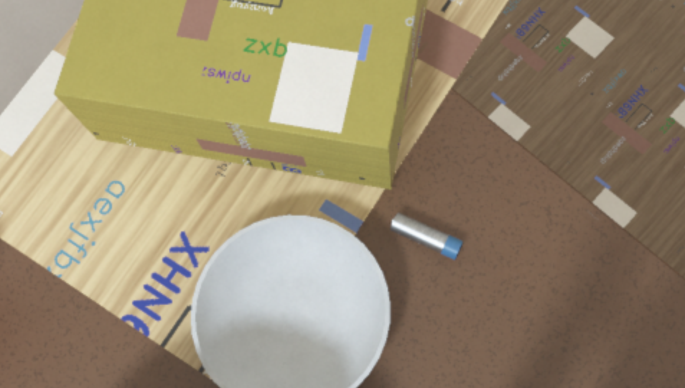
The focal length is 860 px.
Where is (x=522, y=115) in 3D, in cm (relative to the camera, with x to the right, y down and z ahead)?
(27.4, -11.9, 130.9)

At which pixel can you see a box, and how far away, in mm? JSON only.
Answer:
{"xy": [250, 38], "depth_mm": 569}

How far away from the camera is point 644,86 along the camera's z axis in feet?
4.292

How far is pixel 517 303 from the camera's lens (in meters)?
0.589

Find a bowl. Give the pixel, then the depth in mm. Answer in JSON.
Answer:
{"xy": [290, 315], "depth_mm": 593}

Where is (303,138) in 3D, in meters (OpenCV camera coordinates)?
(-0.025, -0.035, 0.553)

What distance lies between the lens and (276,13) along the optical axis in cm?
57.3

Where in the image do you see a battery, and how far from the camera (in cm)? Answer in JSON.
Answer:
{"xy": [427, 236], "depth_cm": 59.4}

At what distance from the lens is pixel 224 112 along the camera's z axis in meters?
0.554

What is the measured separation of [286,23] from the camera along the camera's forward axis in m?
0.570

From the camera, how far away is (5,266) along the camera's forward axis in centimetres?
62.4

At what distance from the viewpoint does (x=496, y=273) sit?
596mm

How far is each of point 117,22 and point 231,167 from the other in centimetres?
12.9

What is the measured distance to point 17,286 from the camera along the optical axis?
619 mm
